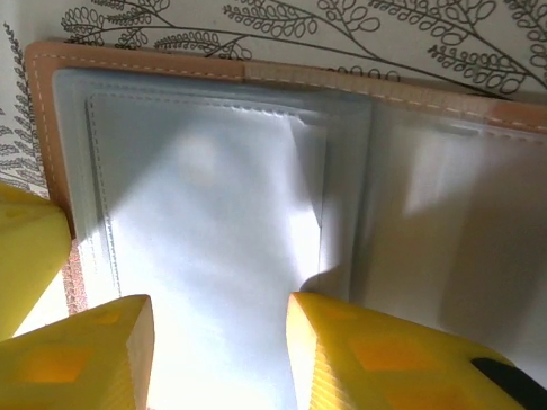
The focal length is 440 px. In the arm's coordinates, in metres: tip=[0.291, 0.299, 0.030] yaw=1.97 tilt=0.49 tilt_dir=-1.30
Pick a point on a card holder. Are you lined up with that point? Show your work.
Card holder: at (214, 160)
Going straight down, the gripper lands at: (238, 291)
Gap right in the image ≈ -0.005 m
Gap up in the image ≈ 0.031 m
Image right, in the arm's axes = (cos(yaw), sin(yaw)) = (cos(1.97), sin(1.97)) = (-0.389, 0.921)
Image up, in the arm's axes = (-sin(yaw), cos(yaw)) = (-0.921, -0.389)
Move = gap right × image right + gap up × image up = -0.005 × (-0.389, 0.921) + 0.031 × (-0.921, -0.389) = (-0.027, -0.017) m
Target = tip + move = (0.291, 0.299) + (-0.027, -0.017) = (0.264, 0.282) m
Length of the move = √((-0.027)² + (-0.017)²) = 0.032 m
Lined up (within 0.02 m)? 0.032 ≥ 0.02, so no
